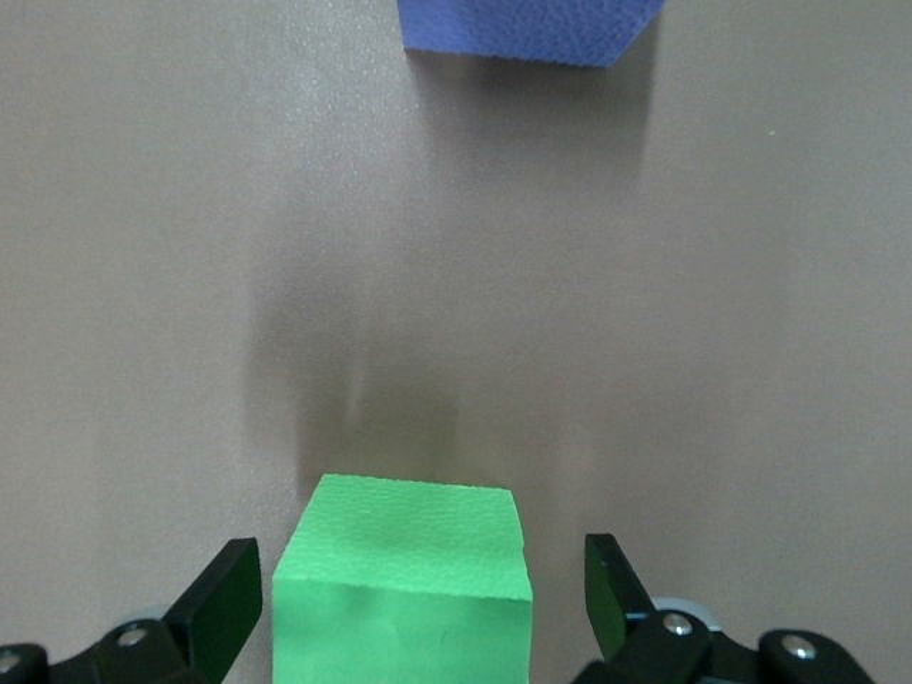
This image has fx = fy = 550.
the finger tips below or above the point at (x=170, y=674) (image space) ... Above.
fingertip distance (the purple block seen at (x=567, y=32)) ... 14.5cm.
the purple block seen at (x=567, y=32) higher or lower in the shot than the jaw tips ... Higher.
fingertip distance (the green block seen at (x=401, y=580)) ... 5.0cm.
